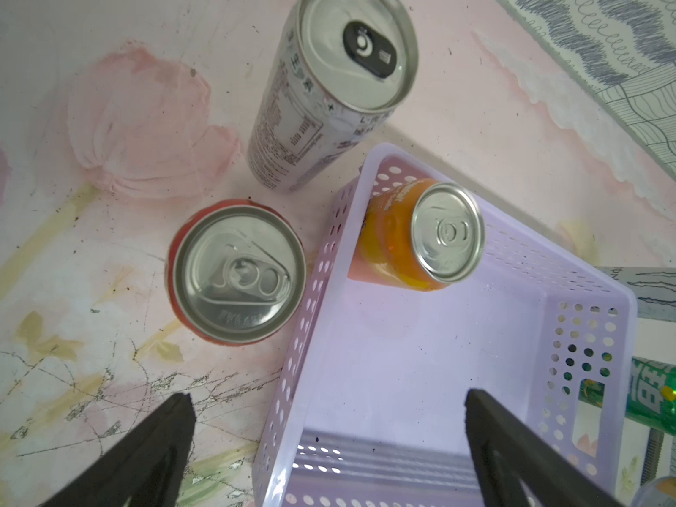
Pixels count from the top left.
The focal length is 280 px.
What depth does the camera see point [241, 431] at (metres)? Approx. 0.226 m.
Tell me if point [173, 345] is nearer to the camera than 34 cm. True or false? True.
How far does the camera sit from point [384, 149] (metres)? Approx. 0.188 m.
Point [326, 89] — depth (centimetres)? Approx. 10.6 cm.
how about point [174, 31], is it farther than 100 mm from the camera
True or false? True.
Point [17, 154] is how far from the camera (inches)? Approx. 6.9 in.
